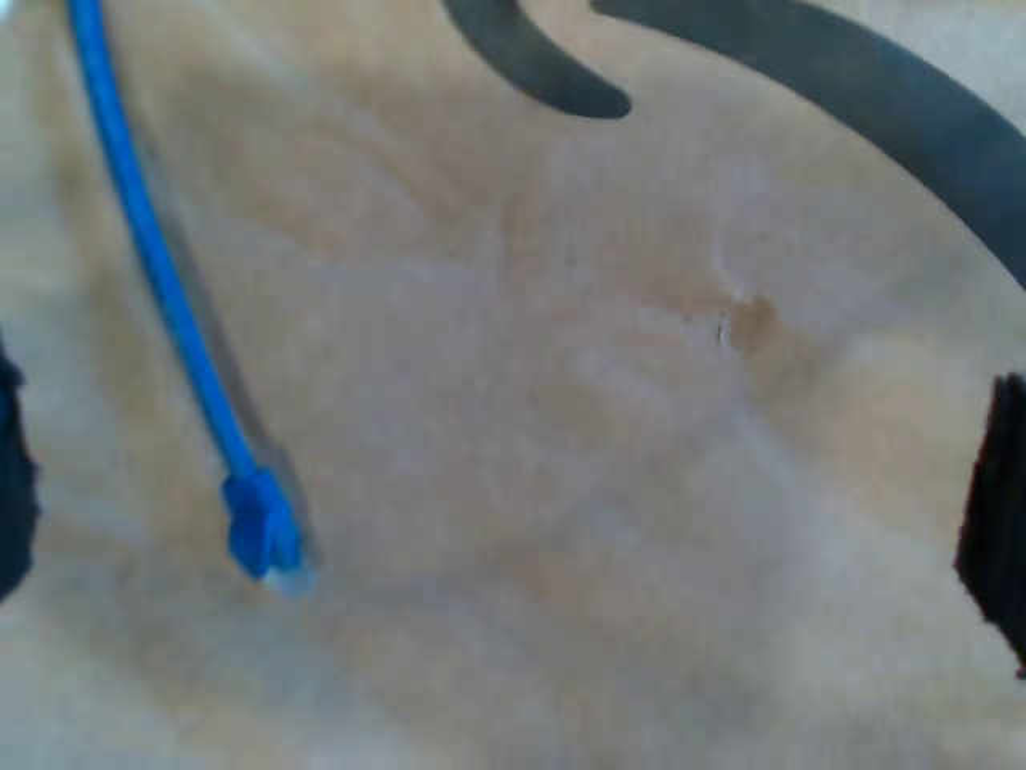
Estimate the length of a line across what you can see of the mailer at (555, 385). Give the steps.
Real size ≈ 24.3 cm
Edges: (26, 385), (989, 385)
Size in the image = 989 - 26 = 963 px
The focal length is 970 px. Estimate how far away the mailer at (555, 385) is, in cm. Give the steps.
Distance from the camera = focal length × real size / size in the image = 970 × 24.3 / 963 = 24.5 cm
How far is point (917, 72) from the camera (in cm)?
22.8
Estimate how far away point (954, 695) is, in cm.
28.5
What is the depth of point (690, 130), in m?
0.23
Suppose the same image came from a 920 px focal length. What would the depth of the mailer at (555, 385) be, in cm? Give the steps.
Distance from the camera = focal length × real size / size in the image = 920 × 24.3 / 963 = 23.2 cm
